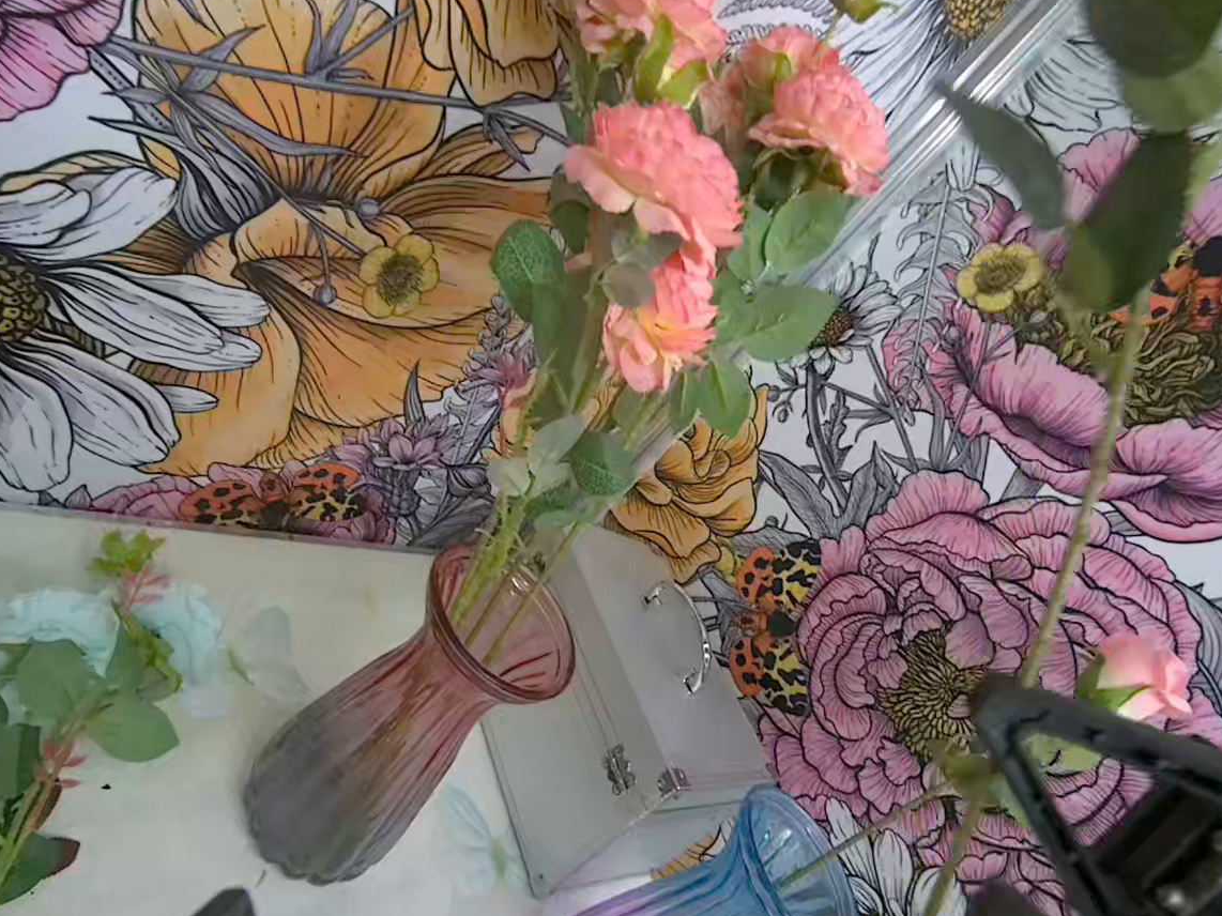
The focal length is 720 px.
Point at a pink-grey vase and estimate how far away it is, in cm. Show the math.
Location: (349, 769)
Opposite edges: (280, 867), (509, 614)
Size in the image = √((509 - 280)² + (867 - 614)²) = 341 px
Real size ≈ 20.7 cm
Depth = focal length · real size / size in the image = 720 · 20.7 / 341 = 43.7 cm
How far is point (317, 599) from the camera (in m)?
0.62
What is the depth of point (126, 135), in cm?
37.1
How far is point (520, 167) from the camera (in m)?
0.50
